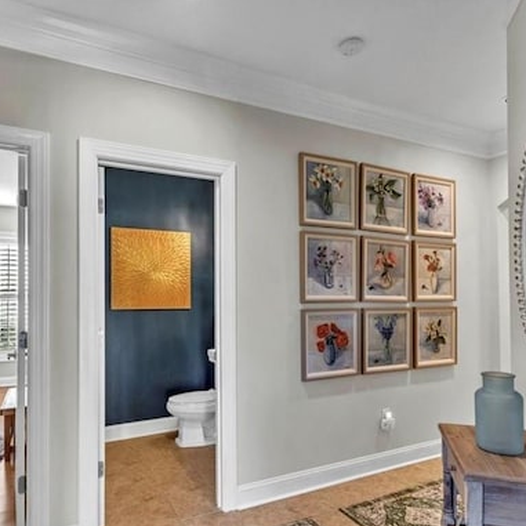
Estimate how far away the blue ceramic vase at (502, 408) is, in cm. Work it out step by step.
Opposite edges: (498, 371), (500, 455)
Physical size ≈ 28.9 cm
Apparent size = √((500 − 498)² + (455 − 371)²) = 84 px
Focal length ≈ 420 px
Depth = focal length × physical size / apparent size = 420 × 28.9 / 84 = 144.5 cm
